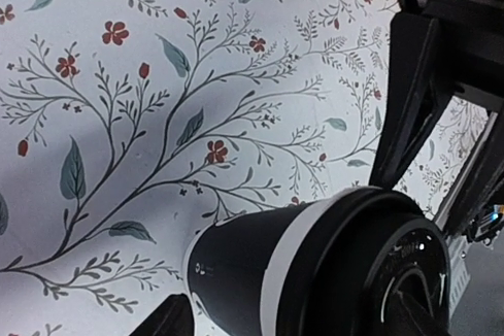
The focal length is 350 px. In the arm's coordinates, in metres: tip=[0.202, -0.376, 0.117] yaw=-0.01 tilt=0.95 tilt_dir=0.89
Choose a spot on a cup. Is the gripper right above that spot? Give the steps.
Cup: at (230, 274)
Where the gripper would land: (285, 311)
Gap right in the image ≈ 0.006 m, ignoring height (the point only appears left of the landing spot because of the viewpoint)
Gap up in the image ≈ 0.006 m
Image right, in the arm's axes = (cos(yaw), sin(yaw)) = (cos(-0.01), sin(-0.01)) = (1.000, -0.010)
Image up, in the arm's axes = (-sin(yaw), cos(yaw)) = (0.010, 1.000)
Move = gap right × image right + gap up × image up = 0.006 × (1.000, -0.010) + 0.006 × (0.010, 1.000) = (0.006, 0.006) m
New position = tip + move = (0.202, -0.376) + (0.006, 0.006) = (0.208, -0.370) m
Length of the move = √(0.006² + 0.006²) = 0.008 m
Lined up (within 0.02 m)? 0.008 < 0.02, so yes
